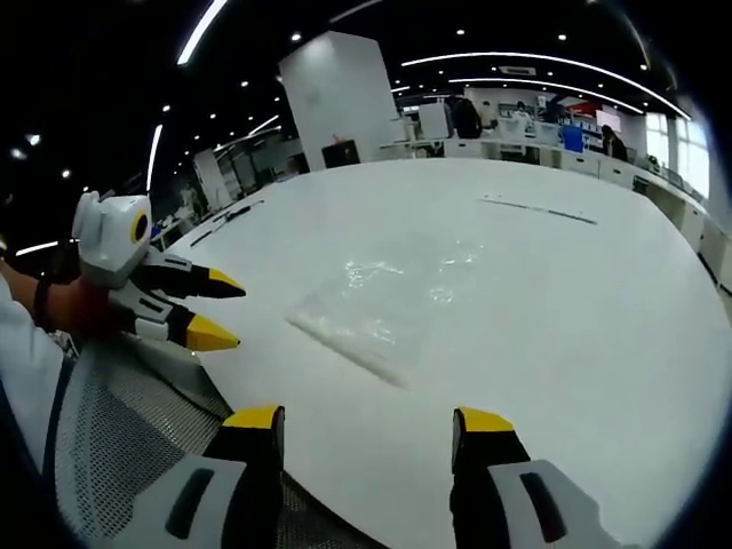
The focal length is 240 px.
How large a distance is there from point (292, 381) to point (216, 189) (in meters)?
5.219

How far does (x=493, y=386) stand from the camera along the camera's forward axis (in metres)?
0.168

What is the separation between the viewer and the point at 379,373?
0.679ft

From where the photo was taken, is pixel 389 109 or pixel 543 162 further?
pixel 543 162

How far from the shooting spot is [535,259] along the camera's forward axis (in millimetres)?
278

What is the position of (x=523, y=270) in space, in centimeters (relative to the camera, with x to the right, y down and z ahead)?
(20.5, -2.7, 26.7)

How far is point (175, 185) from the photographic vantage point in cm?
338.1

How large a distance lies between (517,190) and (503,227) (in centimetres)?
25.3

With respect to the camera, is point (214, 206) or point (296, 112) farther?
point (214, 206)

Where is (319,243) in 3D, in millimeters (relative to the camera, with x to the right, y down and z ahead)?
(-93, -96, 464)

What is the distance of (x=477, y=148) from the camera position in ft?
5.625

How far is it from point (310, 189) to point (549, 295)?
1001mm

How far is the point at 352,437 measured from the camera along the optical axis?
163 millimetres

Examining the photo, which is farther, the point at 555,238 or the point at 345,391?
the point at 555,238

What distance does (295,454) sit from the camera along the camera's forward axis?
156 millimetres

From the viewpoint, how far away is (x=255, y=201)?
3.836ft

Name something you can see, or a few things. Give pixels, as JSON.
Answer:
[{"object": "shared table", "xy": [594, 297]}]

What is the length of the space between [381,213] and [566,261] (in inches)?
15.40
